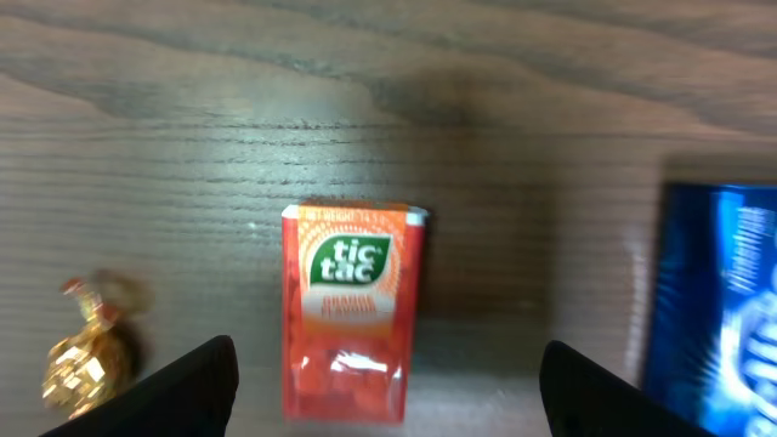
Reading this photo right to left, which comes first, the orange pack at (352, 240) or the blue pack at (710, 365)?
the blue pack
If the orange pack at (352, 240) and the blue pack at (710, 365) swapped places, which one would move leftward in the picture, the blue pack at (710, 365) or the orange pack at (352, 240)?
the blue pack
